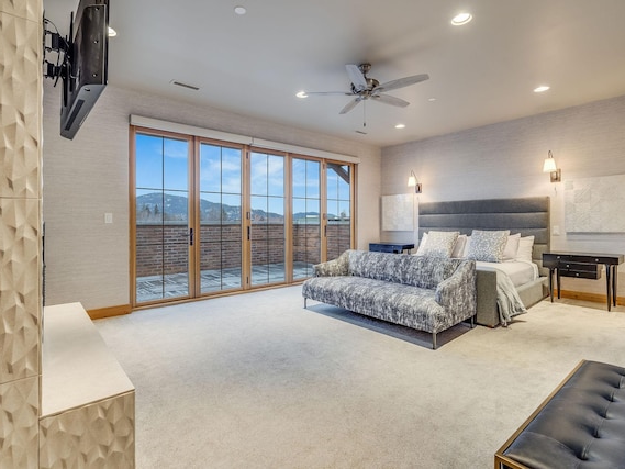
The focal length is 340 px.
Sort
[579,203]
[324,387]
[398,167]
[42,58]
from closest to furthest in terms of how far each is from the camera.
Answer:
[42,58]
[324,387]
[579,203]
[398,167]

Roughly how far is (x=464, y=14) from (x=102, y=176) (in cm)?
409

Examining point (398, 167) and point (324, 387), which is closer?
point (324, 387)

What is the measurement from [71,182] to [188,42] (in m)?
2.13

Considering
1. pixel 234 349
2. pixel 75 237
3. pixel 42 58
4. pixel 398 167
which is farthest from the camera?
pixel 398 167

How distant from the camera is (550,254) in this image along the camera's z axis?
481 cm

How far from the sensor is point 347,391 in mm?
2340

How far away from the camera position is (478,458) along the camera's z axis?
170cm

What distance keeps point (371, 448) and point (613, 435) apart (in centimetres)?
101

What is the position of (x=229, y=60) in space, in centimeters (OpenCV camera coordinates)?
(-87, -179, 347)

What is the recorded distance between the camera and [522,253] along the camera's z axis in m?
5.19

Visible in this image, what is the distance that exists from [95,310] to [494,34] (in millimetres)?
5061

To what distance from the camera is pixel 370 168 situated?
7405mm

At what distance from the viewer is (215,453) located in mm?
1716

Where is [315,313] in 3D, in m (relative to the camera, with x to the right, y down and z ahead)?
(0.03, 1.00, 4.29)

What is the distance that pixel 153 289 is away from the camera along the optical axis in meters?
4.55

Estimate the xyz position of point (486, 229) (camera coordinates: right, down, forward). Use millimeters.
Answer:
(2895, -92, 5783)

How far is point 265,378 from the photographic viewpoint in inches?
99.6

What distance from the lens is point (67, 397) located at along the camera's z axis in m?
1.11

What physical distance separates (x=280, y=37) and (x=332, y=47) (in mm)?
511

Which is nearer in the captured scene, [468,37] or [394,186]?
[468,37]

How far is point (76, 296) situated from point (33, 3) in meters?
3.76
